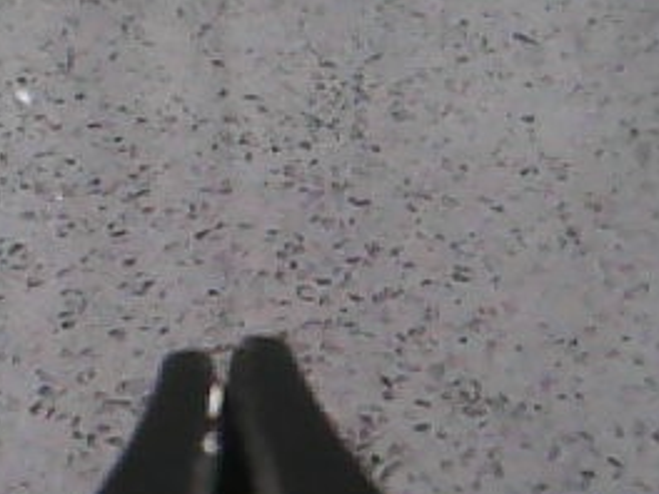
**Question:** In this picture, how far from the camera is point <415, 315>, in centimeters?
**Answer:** About 21.7 cm.

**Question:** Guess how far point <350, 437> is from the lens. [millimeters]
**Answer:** About 195 mm.

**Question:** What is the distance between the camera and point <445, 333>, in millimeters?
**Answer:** About 214 mm.

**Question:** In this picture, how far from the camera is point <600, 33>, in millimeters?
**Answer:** About 297 mm.

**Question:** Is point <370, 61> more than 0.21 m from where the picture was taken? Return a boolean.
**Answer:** True

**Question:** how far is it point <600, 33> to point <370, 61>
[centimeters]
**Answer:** About 5.9 cm.

